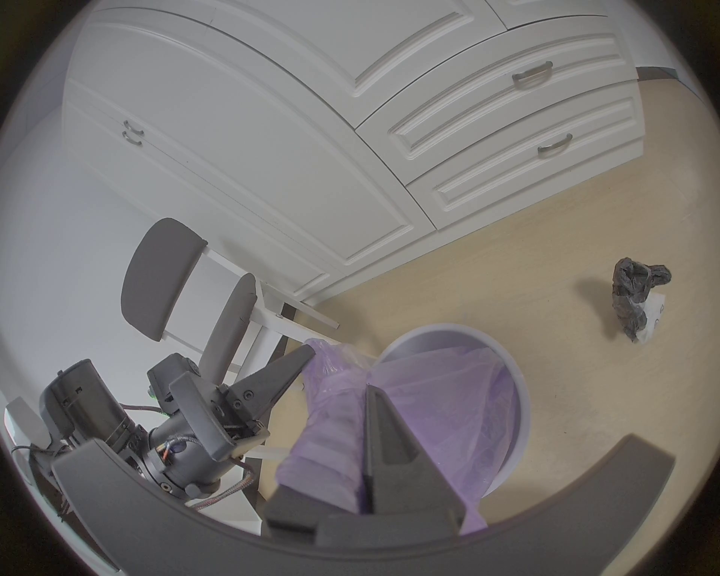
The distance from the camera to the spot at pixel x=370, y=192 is 486 millimeters.
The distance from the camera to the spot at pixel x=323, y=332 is 892 millimeters.
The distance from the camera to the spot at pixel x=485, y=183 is 409 millimeters.
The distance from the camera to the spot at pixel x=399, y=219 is 545 millimeters.
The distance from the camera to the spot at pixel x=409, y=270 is 689 millimeters.
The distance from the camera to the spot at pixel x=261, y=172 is 445 millimeters.
